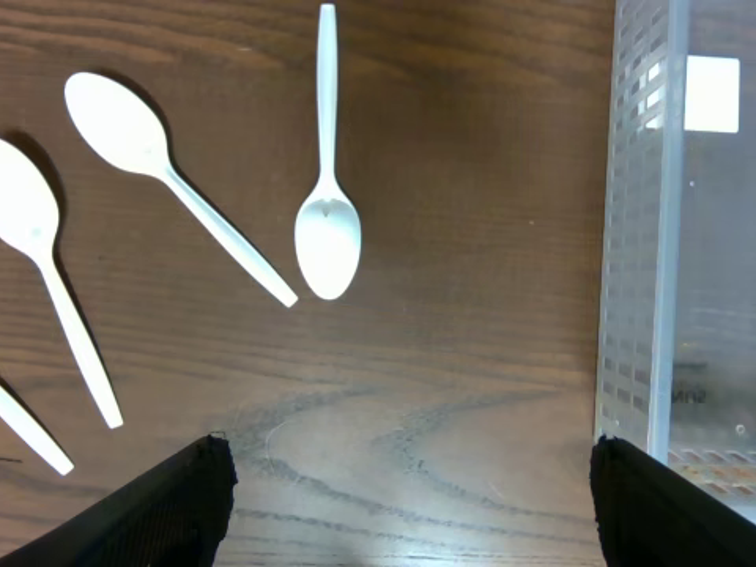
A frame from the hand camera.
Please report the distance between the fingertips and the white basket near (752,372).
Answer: Roughly 300 millimeters.
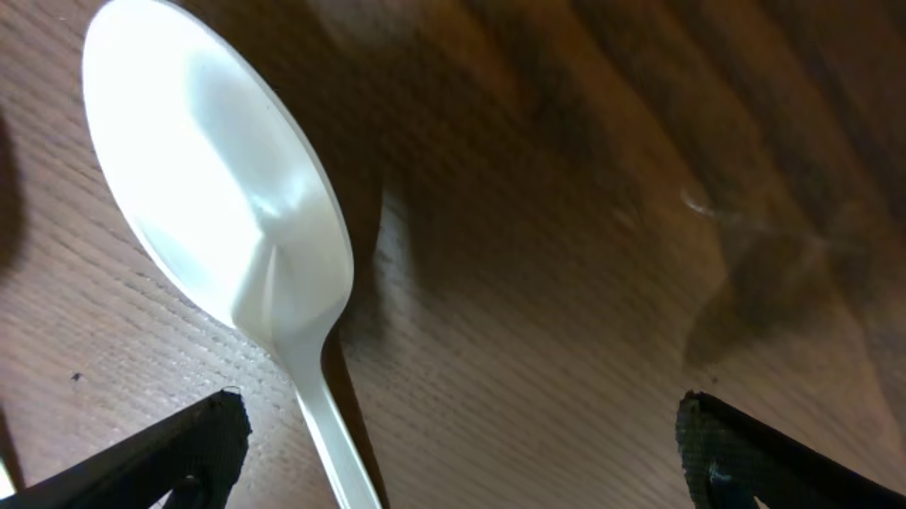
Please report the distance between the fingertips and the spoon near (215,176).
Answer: Roughly 64 millimeters.
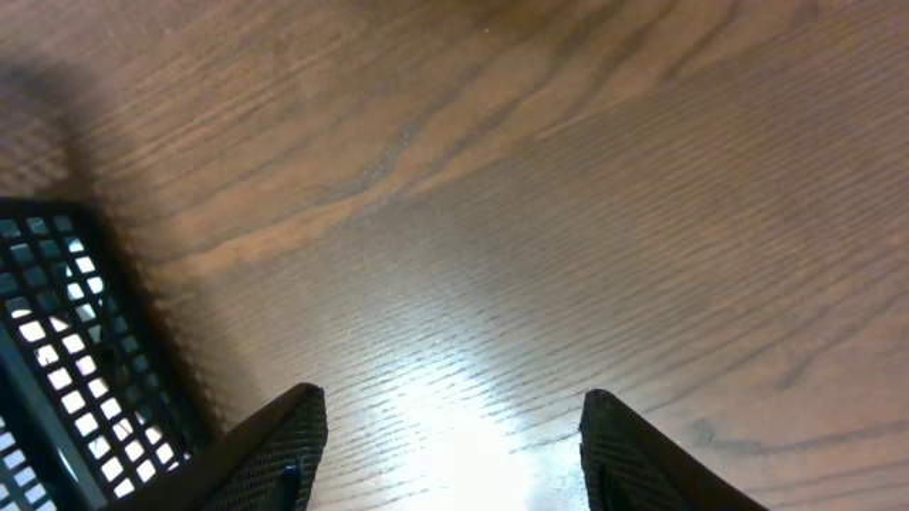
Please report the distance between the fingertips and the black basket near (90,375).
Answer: Roughly 219 millimeters.
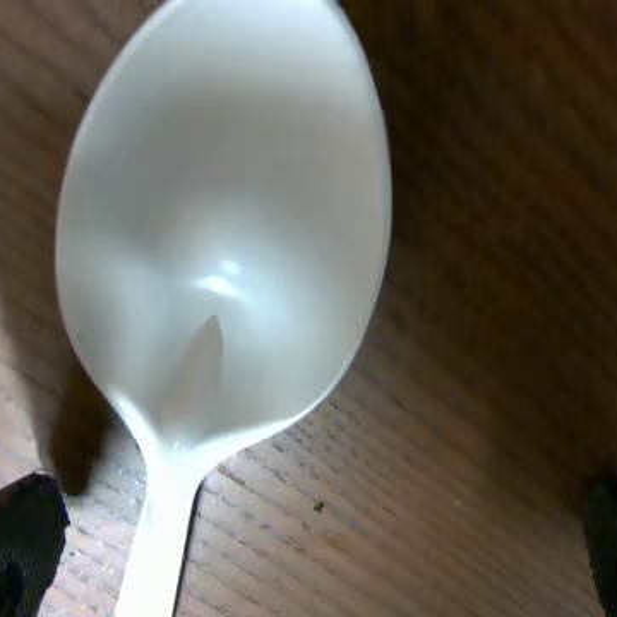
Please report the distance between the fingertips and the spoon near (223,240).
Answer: Roughly 50 millimeters.
